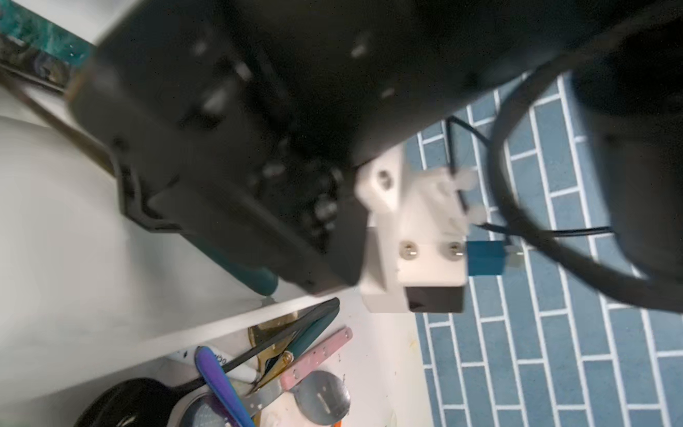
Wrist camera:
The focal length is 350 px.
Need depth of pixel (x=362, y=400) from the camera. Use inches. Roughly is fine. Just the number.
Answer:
14
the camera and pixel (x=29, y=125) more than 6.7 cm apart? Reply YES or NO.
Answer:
YES
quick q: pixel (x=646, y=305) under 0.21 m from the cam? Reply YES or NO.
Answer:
YES
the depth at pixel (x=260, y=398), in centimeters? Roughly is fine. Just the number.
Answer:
21
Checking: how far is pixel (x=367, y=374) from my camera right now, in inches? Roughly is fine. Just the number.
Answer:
15
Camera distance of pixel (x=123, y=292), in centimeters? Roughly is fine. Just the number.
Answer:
17
